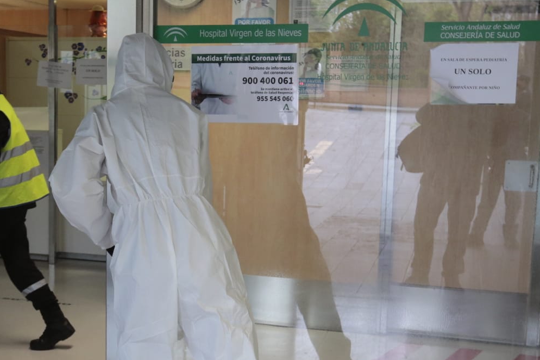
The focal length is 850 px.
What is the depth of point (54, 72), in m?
6.08
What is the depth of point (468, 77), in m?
2.99
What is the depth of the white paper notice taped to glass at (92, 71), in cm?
625.0
